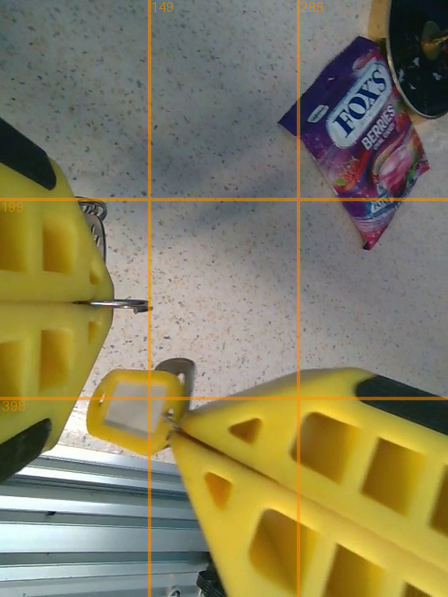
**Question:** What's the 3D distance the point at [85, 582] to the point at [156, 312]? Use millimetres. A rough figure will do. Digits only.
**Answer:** 213

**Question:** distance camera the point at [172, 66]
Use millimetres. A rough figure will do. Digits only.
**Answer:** 262

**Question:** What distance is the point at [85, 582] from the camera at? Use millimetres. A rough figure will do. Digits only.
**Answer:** 275

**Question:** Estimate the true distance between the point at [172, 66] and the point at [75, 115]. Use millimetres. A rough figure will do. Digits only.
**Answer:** 83

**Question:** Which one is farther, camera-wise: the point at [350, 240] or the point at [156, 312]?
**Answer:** point at [350, 240]

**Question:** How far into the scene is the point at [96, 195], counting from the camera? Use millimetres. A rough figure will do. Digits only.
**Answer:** 245

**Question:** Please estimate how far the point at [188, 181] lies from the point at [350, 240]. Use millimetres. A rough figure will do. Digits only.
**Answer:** 195

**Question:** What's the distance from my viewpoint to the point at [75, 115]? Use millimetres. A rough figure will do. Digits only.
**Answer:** 233

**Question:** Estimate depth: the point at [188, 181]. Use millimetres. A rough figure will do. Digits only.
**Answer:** 280

